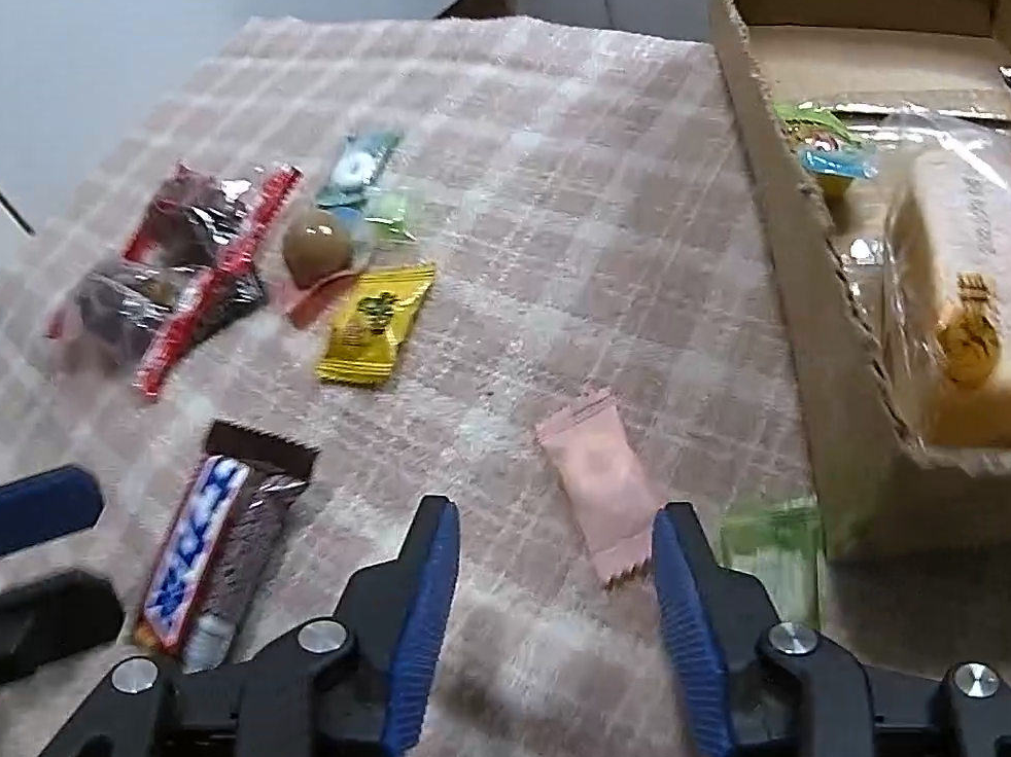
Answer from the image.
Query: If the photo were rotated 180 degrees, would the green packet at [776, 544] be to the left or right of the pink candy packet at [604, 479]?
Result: left
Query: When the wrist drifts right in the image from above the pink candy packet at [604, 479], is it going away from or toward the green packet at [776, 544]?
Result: toward
